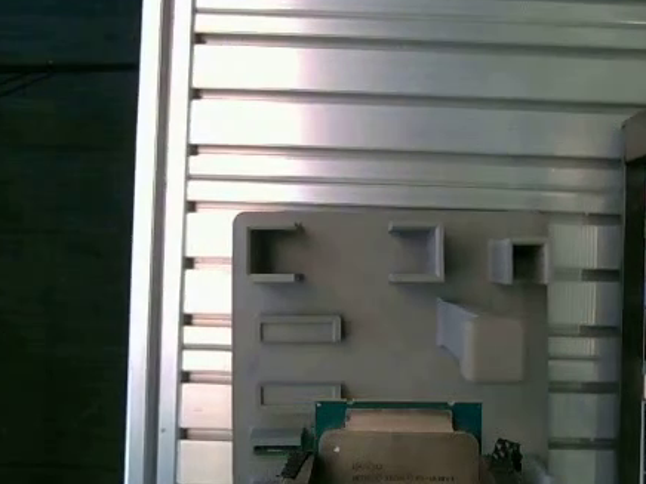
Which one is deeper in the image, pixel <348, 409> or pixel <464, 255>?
pixel <464, 255>
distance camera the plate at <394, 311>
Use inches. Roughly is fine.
about 16 inches
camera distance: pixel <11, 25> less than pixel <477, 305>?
no
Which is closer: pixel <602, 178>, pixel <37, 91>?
pixel <602, 178>
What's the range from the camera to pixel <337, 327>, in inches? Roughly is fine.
about 15 inches
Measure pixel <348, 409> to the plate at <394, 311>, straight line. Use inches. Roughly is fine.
about 9 inches
